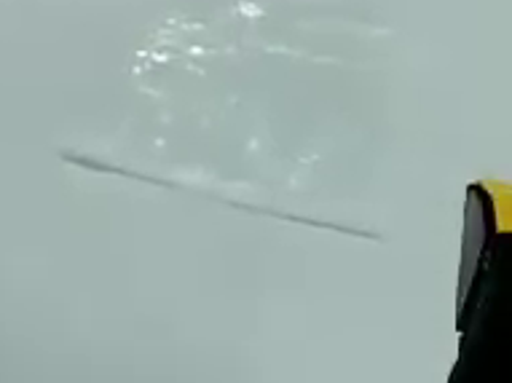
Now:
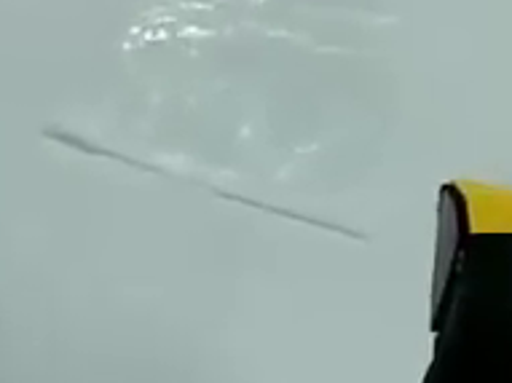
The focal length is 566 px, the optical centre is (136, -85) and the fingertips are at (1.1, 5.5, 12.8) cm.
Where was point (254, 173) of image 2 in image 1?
[266, 184]
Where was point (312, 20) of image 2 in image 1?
[311, 35]
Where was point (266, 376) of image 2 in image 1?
[293, 378]
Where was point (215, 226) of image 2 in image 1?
[231, 236]
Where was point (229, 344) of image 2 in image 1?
[253, 348]
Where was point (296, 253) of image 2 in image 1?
[313, 258]
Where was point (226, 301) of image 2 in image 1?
[247, 307]
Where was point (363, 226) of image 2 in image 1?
[378, 228]
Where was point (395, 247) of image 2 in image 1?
[412, 248]
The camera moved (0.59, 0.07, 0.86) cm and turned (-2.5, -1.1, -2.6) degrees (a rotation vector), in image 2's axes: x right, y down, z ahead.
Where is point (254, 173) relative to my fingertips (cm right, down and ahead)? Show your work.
Match in image 1: (266, 184)
Lens distortion: too large to triangulate
Depth ≈ 25.3 cm
Right of the camera ≈ 5.8 cm
Down from the camera ≈ 12.7 cm
Offset = (right, down, depth) − fingertips = (5.8, 12.7, 25.3) − (1.1, 5.5, 12.8) = (4.7, 7.2, 12.5) cm
Would the fingertips close on that exact spot? no
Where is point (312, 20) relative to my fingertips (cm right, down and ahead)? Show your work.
Match in image 1: (311, 35)
Lens distortion: too large to triangulate
Depth ≈ 37.2 cm
Right of the camera ≈ 12.1 cm
Down from the camera ≈ 7.2 cm
Offset = (right, down, depth) − fingertips = (12.1, 7.2, 37.2) − (1.1, 5.5, 12.8) = (11.0, 1.7, 24.4) cm
Would the fingertips close on that exact spot? no
